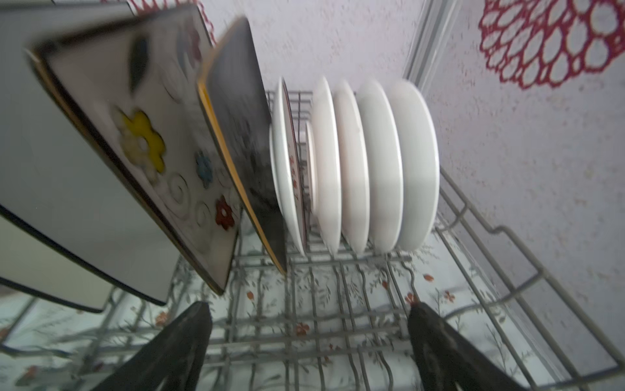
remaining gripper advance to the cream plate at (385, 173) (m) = 0.097
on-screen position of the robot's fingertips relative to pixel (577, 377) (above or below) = above
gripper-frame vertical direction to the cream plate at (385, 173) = up
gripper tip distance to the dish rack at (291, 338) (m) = 0.142
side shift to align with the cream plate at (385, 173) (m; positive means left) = -0.061
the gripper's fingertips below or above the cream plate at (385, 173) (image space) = below
